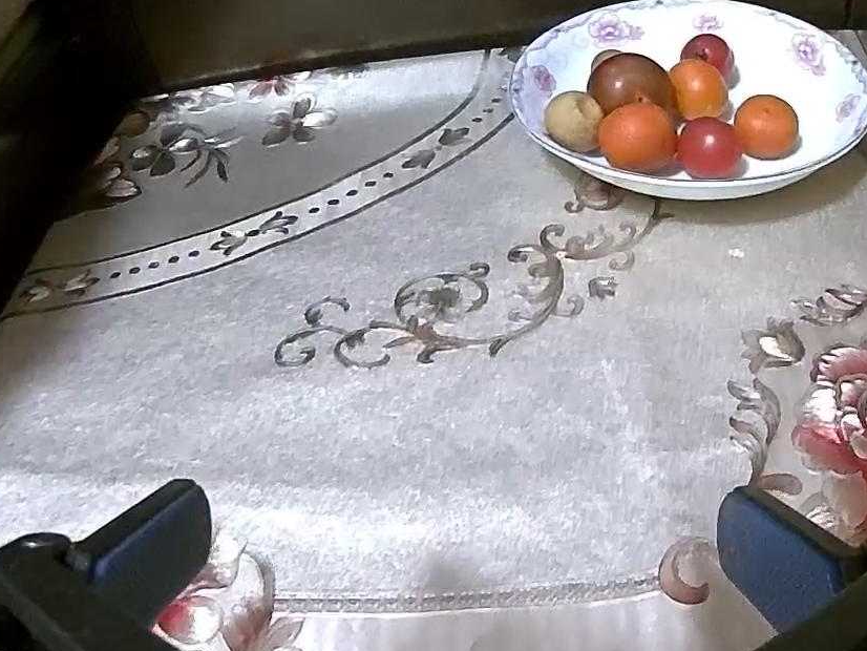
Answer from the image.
Pulling the white floral plate at (785, 56) toward the side edge of the photo it's farthest from: right or left?

left

If the camera panned right, would the white floral plate at (785, 56)'s distance from the centre of the view grow?

no

